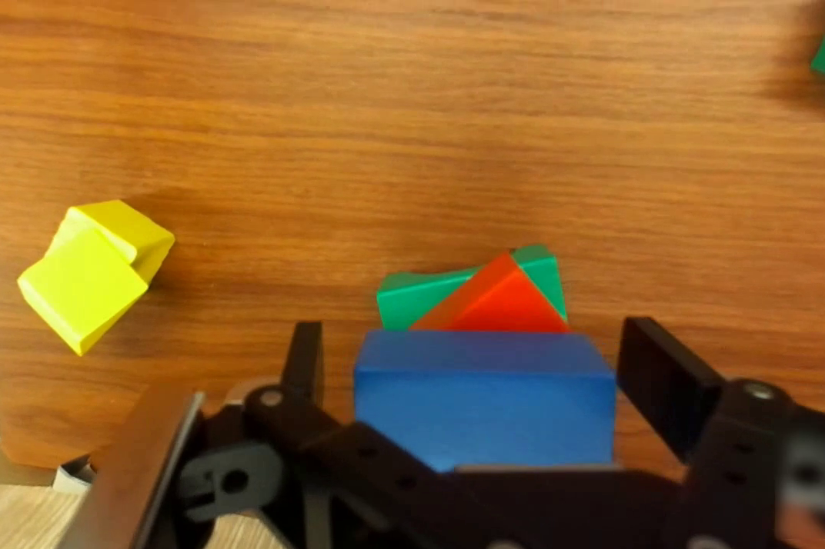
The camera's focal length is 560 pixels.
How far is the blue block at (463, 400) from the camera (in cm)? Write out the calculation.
Actual span ~ 6.3 cm
Edge pixels: (355, 400), (615, 400)
Apparent span = 615 - 355 = 260 px
Distance from the camera = focal length * actual span / apparent span = 560 * 6.3 / 260 = 13.6 cm
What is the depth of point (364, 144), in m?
0.211
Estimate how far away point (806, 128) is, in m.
0.191
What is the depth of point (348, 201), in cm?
21.6
